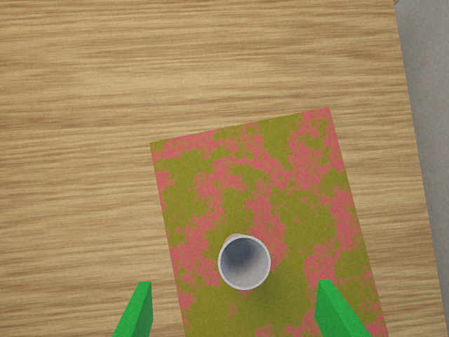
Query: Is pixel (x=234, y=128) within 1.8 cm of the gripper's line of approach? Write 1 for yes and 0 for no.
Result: 0
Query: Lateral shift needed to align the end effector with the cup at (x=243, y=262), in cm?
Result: 4 cm right
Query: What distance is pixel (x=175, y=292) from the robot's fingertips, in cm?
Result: 37 cm
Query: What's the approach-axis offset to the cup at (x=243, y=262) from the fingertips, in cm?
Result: 29 cm
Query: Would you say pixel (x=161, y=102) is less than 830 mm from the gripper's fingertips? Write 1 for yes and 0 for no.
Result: 1
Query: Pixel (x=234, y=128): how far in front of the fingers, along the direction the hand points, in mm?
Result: 385 mm
